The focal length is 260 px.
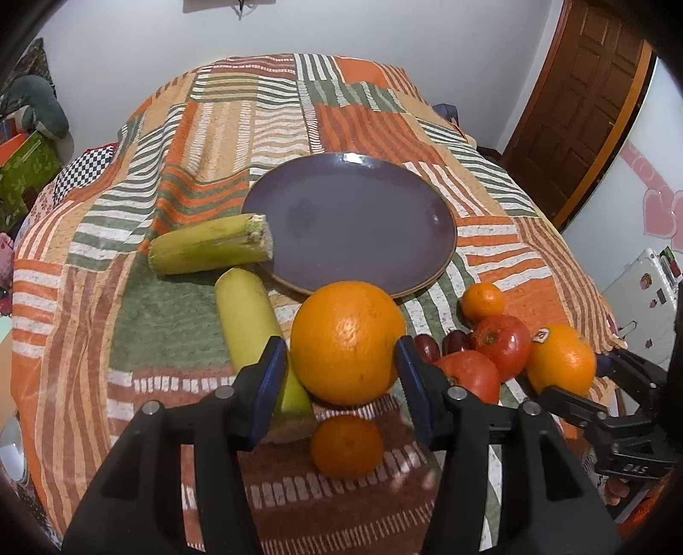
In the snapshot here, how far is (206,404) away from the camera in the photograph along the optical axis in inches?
2.60

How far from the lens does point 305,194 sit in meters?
0.244

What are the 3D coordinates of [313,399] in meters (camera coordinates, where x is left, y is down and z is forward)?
(0.017, 0.072, 0.140)

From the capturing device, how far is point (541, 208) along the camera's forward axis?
1.550 m

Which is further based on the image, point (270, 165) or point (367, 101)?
point (367, 101)

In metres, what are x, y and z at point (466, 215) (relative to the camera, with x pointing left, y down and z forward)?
(-0.135, -0.065, 0.258)

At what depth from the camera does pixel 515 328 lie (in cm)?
14.1

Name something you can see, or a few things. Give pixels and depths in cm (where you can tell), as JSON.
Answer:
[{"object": "wooden door", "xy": [581, 107]}, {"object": "empty purple plate", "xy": [359, 222], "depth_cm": 23.3}]

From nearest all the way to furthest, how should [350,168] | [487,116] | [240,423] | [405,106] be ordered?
1. [240,423]
2. [350,168]
3. [405,106]
4. [487,116]

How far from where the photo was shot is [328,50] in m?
0.925

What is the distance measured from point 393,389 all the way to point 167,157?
0.311 m

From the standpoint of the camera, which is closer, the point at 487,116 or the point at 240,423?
the point at 240,423

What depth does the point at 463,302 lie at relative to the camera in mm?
180

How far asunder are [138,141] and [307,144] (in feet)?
1.000

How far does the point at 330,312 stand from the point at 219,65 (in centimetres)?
55.2

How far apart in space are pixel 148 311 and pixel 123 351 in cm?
3.9

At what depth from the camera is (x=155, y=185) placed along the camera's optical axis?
0.243 meters

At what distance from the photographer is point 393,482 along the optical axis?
108 mm
